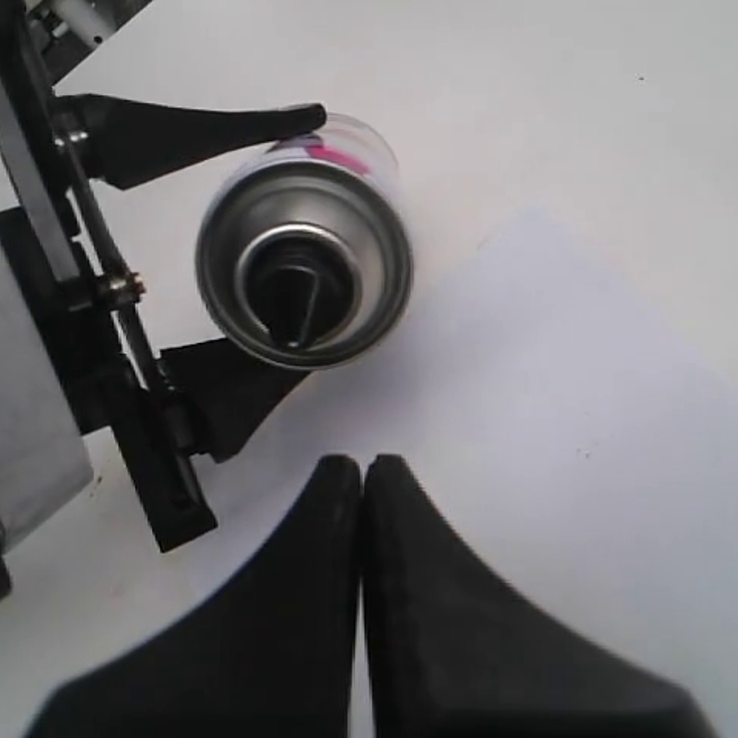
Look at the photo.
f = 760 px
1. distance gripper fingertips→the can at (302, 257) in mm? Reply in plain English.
The distance separating the can at (302, 257) from the fingertips is 86 mm.
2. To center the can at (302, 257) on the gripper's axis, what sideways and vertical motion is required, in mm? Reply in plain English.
To center the can at (302, 257) on the tool axis, the gripper moves 13 mm to the left and 28 mm up.
